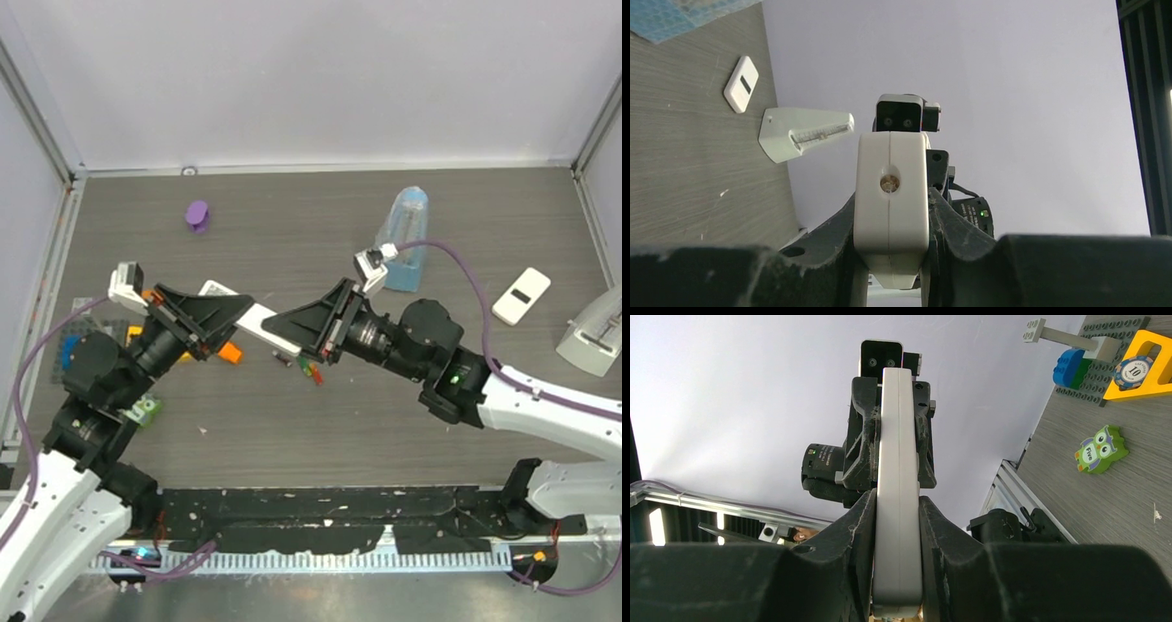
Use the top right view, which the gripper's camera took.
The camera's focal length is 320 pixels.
> Which has the lower depth value, the point at (800, 172) or the remote at (890, 196)? Answer in a sentence.
In the comparison between the point at (800, 172) and the remote at (890, 196), the closer to the camera is the remote at (890, 196).
> the point at (713, 256) vs the point at (683, 168), which is further away
Answer in a sentence.
Between the point at (713, 256) and the point at (683, 168), the one lying at greater depth is the point at (683, 168).
> Depth-wise, which is further back, the point at (770, 20) or the point at (941, 279)? Answer in a sentence.
Given the point at (770, 20) and the point at (941, 279), the farther one from the lens is the point at (770, 20).
> I want to know how far the point at (1024, 101) is from the camera. Answer in a sentence.
Along the camera's viewing axis, the point at (1024, 101) is 33.0 inches out.
> What's the as-the-crow-flies distance from the point at (683, 168) to the remote at (890, 196)? Answer in a sentence.
From the point at (683, 168) to the remote at (890, 196) it is 18.8 inches.
> How far is the point at (743, 46) from where the picture was taken? Answer in a sentence.
The point at (743, 46) appears at a camera distance of 26.9 inches.
